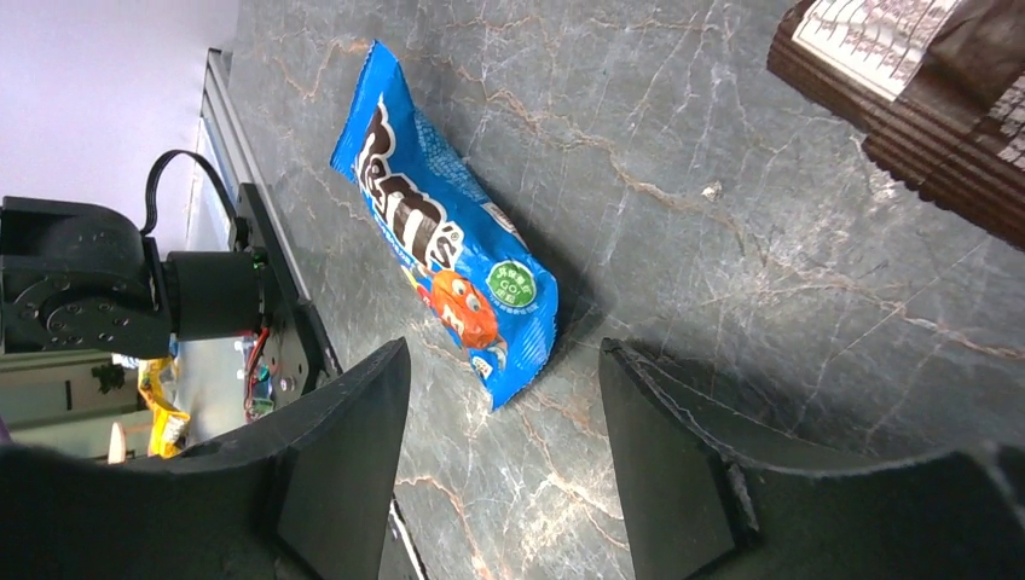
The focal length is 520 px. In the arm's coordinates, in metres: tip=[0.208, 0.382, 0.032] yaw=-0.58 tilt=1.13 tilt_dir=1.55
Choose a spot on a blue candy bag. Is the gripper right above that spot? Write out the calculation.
Blue candy bag: pixel (479, 278)
Spot straight below the gripper: (551, 345)
Error right in the image ~ -0.020 m
Error up in the image ~ 0.021 m
Image right, in the arm's axes = (cos(yaw), sin(yaw)) = (cos(-0.58), sin(-0.58)) = (0.836, -0.548)
Image up, in the arm's axes = (-sin(yaw), cos(yaw)) = (0.548, 0.836)
Move = error right * image right + error up * image up = -0.020 * (0.836, -0.548) + 0.021 * (0.548, 0.836) = (-0.005, 0.029) m
Goal = tip + move = (0.208, 0.382) + (-0.005, 0.029) = (0.203, 0.411) m
Length of the move = sqrt((-0.005)**2 + 0.029**2) = 0.029 m
Lined up (within 0.02 m)? 0.029 >= 0.02, so no
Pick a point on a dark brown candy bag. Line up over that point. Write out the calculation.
Dark brown candy bag: pixel (909, 65)
Spot straight below the gripper: (551, 345)
Error right in the image ~ 0.092 m
Error up in the image ~ 0.054 m
Image right, in the arm's axes = (cos(yaw), sin(yaw)) = (cos(-0.58), sin(-0.58)) = (0.836, -0.548)
Image up, in the arm's axes = (-sin(yaw), cos(yaw)) = (0.548, 0.836)
Move = error right * image right + error up * image up = 0.092 * (0.836, -0.548) + 0.054 * (0.548, 0.836) = (0.107, -0.005) m
Goal = tip + move = (0.208, 0.382) + (0.107, -0.005) = (0.315, 0.377) m
Length of the move = sqrt(0.107**2 + (-0.005)**2) = 0.107 m
Lined up before the move (within 0.02 m)? 0.107 >= 0.02, so no
